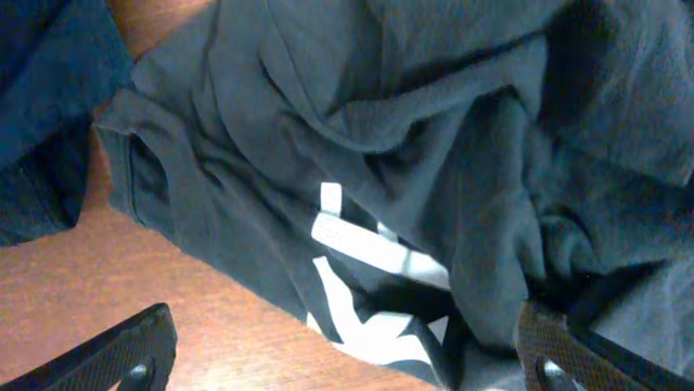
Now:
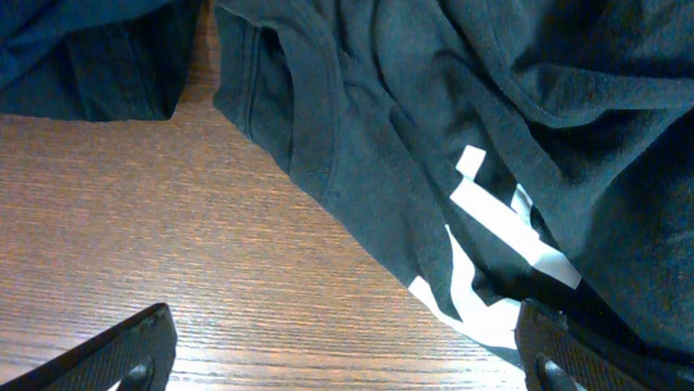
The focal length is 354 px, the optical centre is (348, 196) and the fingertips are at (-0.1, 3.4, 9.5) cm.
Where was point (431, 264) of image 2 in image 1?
[308, 298]
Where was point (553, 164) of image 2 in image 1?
[379, 185]
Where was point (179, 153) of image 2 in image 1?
[96, 252]
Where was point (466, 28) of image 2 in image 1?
[284, 91]
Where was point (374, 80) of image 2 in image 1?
[229, 152]
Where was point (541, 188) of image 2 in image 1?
[375, 208]
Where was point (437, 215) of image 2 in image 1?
[304, 253]
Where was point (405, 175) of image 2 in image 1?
[267, 225]
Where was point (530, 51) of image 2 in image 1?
[336, 97]
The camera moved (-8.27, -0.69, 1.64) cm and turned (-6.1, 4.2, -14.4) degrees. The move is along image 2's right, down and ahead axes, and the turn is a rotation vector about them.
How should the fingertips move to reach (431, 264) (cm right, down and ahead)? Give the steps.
In image 1: (308, 298)
Lens distortion: small
Without the rotation = (308, 298) rotated by (6.1, -4.2, 14.4) degrees = (264, 244)
Parallax in x = 264 - 431 = -167 px
Pixels from centre = 264 - 348 = -84 px
Depth = (focal length * move right - pixels from centre * move ahead) / parallax = (354 * (-8.27) - (-84) * 1.64) / (-167) = (-2927.58 - (-137.76)) / (-167) = -2789.82 / (-167) = 16.7 cm
Right of the camera = (x - centre x) * depth / focal length = (431 - 348) * 16.7 / 354 = 3.9 cm
Down from the camera = (y - centre y) * depth / focal length = (264 - 196) * 16.7 / 354 = 3.2 cm
From the fingertips = (right, down, depth) - fingertips = (3.9, 3.2, 16.7) - (-0.1, 3.4, 9.5) = (4.0, -0.2, 7.2) cm
If I closed now, would that point be between the fingertips? no
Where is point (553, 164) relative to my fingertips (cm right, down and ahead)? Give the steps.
In image 1: (379, 185)
Lens distortion: small
Without the rotation = (379, 185) rotated by (6.1, -4.2, 14.4) degrees = (360, 152)
Parallax in x = 360 - 553 = -193 px
Pixels from centre = 360 - 348 = 12 px
Depth = (focal length * move right - pixels from centre * move ahead) / parallax = (354 * (-8.27) - 12 * 1.64) / (-193) = (-2927.58 - 19.68) / (-193) = -2947.26 / (-193) = 15.3 cm
Right of the camera = (x - centre x) * depth / focal length = (553 - 348) * 15.3 / 354 = 8.9 cm
Down from the camera = (y - centre y) * depth / focal length = (164 - 196) * 15.3 / 354 = -1.4 cm
From the fingertips = (right, down, depth) - fingertips = (8.9, -1.4, 15.3) - (-0.1, 3.4, 9.5) = (9.0, -4.8, 5.8) cm
If I closed now, would that point be between the fingertips? no
